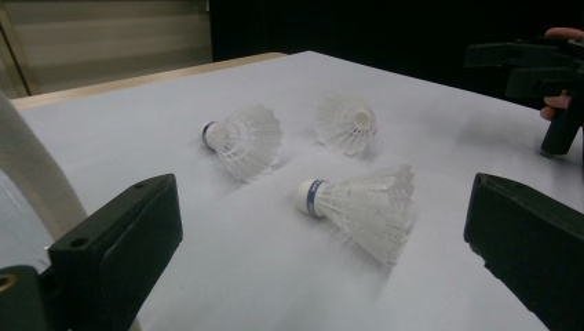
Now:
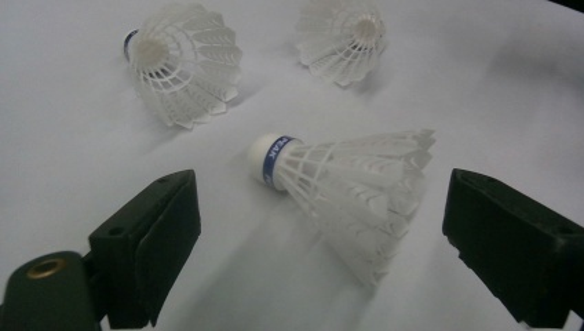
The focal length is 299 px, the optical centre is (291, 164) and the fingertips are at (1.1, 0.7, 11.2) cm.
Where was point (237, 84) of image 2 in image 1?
[279, 154]
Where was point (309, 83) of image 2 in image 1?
[326, 154]
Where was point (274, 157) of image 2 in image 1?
[315, 191]
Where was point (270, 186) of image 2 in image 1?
[312, 213]
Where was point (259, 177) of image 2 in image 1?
[304, 207]
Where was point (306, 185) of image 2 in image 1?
[338, 203]
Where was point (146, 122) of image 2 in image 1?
[218, 179]
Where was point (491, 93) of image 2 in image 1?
[458, 156]
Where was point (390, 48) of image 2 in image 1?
[380, 131]
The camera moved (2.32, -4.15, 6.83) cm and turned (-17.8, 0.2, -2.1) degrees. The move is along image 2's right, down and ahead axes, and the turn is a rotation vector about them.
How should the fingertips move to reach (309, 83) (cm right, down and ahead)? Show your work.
Match in image 1: (326, 154)
Lens distortion: small
Corrected for the turn = (326, 154) rotated by (17.8, -0.2, 2.1) degrees = (329, 58)
Shift in y = 58 - 83 = -25 px
Pixels from centre = 58 - 164 = -106 px
Depth = (focal length · move down - pixels from centre · move ahead) / shift = (299 · (-4.15) - (-106) · 6.83) / (-25) = (-1240.85 - (-723.98)) / (-25) = -516.87 / (-25) = 20.7 cm
Right of the camera = (x - centre x) · depth / focal length = (309 - 291) · 20.7 / 299 = 1.2 cm
Down from the camera = (y - centre y) · depth / focal length = (83 - 164) · 20.7 / 299 = -5.6 cm
From the fingertips = (right, down, depth) - fingertips = (1.2, -5.6, 20.7) - (1.1, 0.7, 11.2) = (0.1, -6.3, 9.5) cm
Between the fingers? no
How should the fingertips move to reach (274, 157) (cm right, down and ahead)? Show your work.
Match in image 1: (315, 191)
Lens distortion: small
Corrected for the turn = (315, 191) rotated by (17.8, -0.2, 2.1) degrees = (315, 98)
Shift in y = 98 - 157 = -59 px
Pixels from centre = 98 - 164 = -66 px
Depth = (focal length · move down - pixels from centre · move ahead) / shift = (299 · (-4.15) - (-66) · 6.83) / (-59) = (-1240.85 - (-450.78)) / (-59) = -790.07 / (-59) = 13.4 cm
Right of the camera = (x - centre x) · depth / focal length = (274 - 291) · 13.4 / 299 = -0.8 cm
Down from the camera = (y - centre y) · depth / focal length = (157 - 164) · 13.4 / 299 = -0.3 cm
From the fingertips = (right, down, depth) - fingertips = (-0.8, -0.3, 13.4) - (1.1, 0.7, 11.2) = (-1.9, -1.0, 2.2) cm
Between the fingers? no
